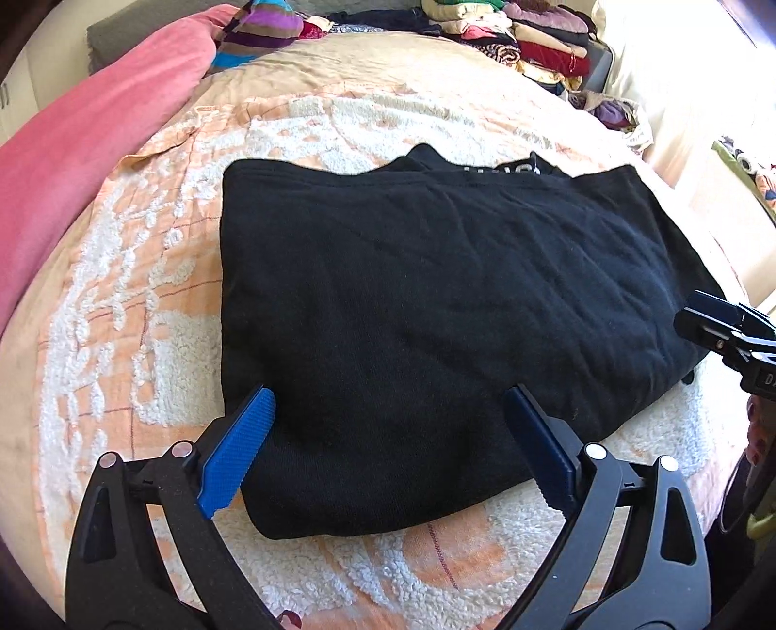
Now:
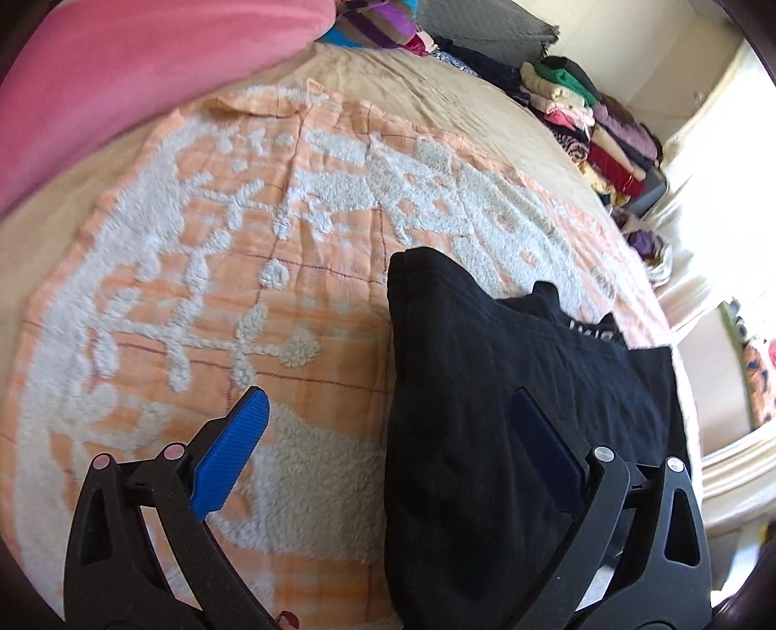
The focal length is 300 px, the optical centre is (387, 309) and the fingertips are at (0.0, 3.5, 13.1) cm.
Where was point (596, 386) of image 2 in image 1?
[506, 210]
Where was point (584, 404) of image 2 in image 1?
[481, 226]
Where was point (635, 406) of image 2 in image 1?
[590, 224]
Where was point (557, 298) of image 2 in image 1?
[436, 153]
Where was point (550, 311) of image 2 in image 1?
[421, 162]
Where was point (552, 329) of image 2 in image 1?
[423, 175]
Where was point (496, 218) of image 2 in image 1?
[375, 125]
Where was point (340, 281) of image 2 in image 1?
[216, 221]
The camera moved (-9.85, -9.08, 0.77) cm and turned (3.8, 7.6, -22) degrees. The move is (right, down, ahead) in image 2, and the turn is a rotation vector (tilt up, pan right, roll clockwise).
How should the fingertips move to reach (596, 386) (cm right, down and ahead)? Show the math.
Same point in image 1: (506, 210)
Lens distortion: too large to triangulate
Depth by eye ≈ 19.6 cm
Right of the camera ≈ 17.2 cm
Down from the camera ≈ 6.4 cm
From the fingertips = (right, down, depth) - fingertips = (17.2, 6.4, 19.6) - (0.0, 3.5, 13.1) = (17.2, 2.9, 6.5) cm
Between the fingers? no
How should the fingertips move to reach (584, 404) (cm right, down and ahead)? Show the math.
Same point in image 1: (481, 226)
Lens distortion: too large to triangulate
Depth by eye ≈ 17.8 cm
Right of the camera ≈ 14.6 cm
Down from the camera ≈ 7.1 cm
From the fingertips = (right, down, depth) - fingertips = (14.6, 7.1, 17.8) - (0.0, 3.5, 13.1) = (14.6, 3.6, 4.7) cm
Between the fingers? no
